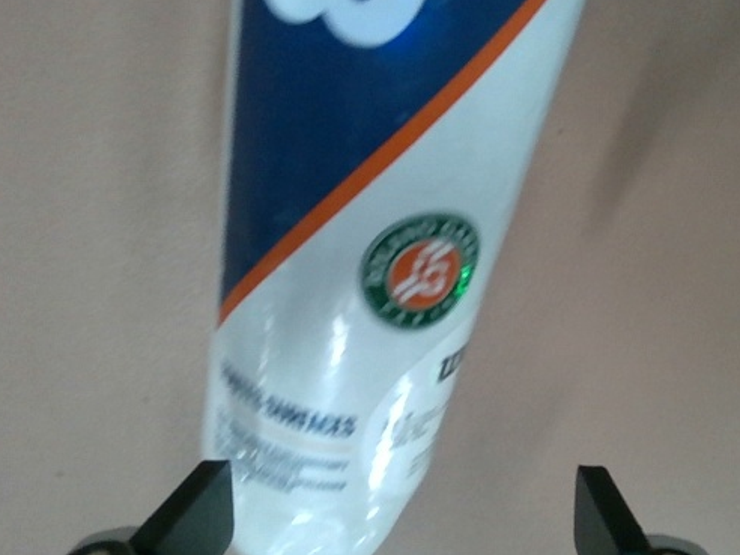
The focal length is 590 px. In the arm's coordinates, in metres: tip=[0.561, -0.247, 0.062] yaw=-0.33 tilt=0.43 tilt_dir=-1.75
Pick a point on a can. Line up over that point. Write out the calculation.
Can: pixel (400, 38)
Where the gripper would land: (404, 490)
Gap right in the image ≈ 0.005 m
Gap up in the image ≈ 0.122 m
Image right, in the arm's axes = (cos(yaw), sin(yaw)) = (cos(-0.33), sin(-0.33)) = (0.946, -0.324)
Image up, in the arm's axes = (-sin(yaw), cos(yaw)) = (0.324, 0.946)
Move = gap right × image right + gap up × image up = 0.005 × (0.946, -0.324) + 0.122 × (0.324, 0.946) = (0.044, 0.114) m
New position = tip + move = (0.561, -0.247) + (0.044, 0.114) = (0.605, -0.133) m
Distance to move = √(0.044² + 0.114²) = 0.122 m
Lined up before moving (within 0.02 m)? 0.122 ≥ 0.02, so no
